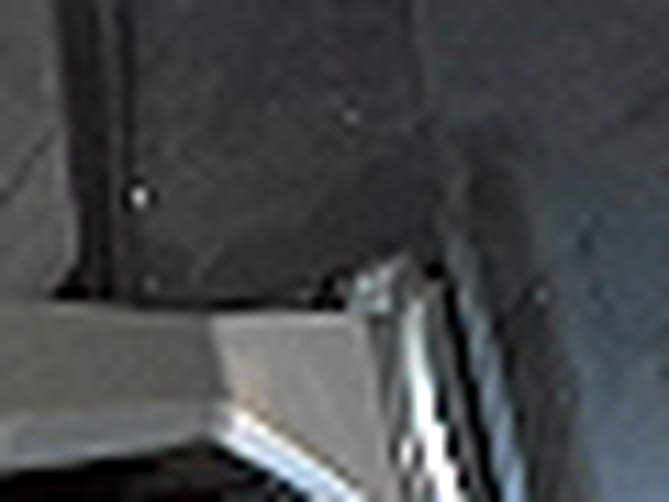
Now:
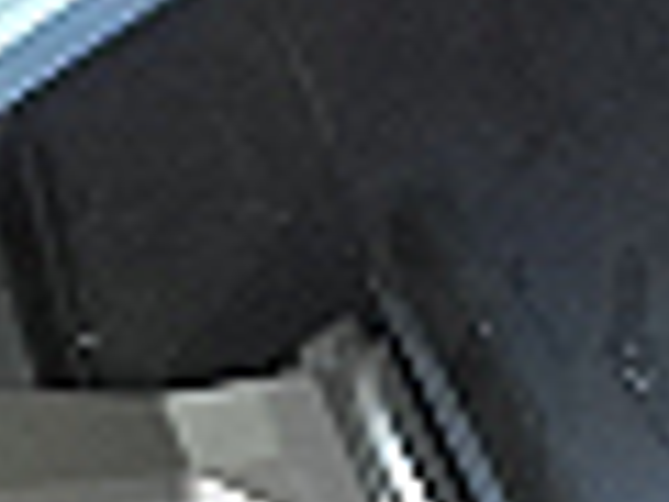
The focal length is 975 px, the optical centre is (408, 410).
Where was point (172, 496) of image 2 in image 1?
[204, 419]
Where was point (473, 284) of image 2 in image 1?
[541, 242]
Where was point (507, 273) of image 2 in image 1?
[578, 239]
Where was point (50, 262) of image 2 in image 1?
[113, 107]
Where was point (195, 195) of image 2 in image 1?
[275, 73]
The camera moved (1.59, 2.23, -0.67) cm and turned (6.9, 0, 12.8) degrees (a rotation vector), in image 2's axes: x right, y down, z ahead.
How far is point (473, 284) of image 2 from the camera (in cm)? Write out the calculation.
Match in image 1: (541, 242)
Lens distortion: small
Without the rotation = (541, 242) rotated by (-6.9, 0, -12.8) degrees = (512, 335)
Disparity in y = 335 - 284 = 51 px
Pixels from centre = 335 - 410 = -75 px
Depth = (focal length * move down - pixels from centre * move ahead) / disparity = (975 * 2.23 - (-75) * (-0.67)) / 51 = (2174.25 - 50.25) / 51 = 2124 / 51 = 41.6 cm
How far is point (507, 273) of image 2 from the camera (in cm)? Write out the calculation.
Match in image 1: (578, 239)
Lens distortion: small
Without the rotation = (578, 239) rotated by (-6.9, 0, -12.8) degrees = (547, 324)
Disparity in y = 324 - 273 = 51 px
Pixels from centre = 324 - 410 = -86 px
Depth = (focal length * move down - pixels from centre * move ahead) / disparity = (975 * 2.23 - (-86) * (-0.67)) / 51 = (2174.25 - 57.62) / 51 = 2116.63 / 51 = 41.5 cm
